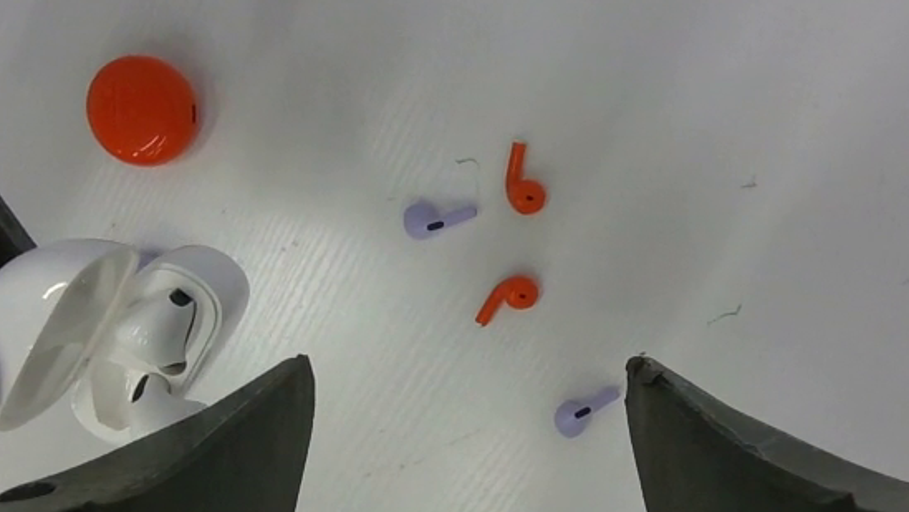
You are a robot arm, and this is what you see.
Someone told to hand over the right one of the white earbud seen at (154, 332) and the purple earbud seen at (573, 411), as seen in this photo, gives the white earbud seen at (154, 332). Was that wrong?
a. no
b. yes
b. yes
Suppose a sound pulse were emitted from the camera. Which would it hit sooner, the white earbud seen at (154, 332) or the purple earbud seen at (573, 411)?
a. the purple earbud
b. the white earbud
b. the white earbud
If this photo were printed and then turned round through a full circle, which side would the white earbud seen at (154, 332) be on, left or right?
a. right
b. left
b. left
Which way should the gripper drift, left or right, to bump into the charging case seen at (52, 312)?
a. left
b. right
a. left
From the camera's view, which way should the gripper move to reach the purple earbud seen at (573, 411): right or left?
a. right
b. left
a. right
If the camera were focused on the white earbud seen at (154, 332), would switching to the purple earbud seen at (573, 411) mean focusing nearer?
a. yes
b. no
b. no
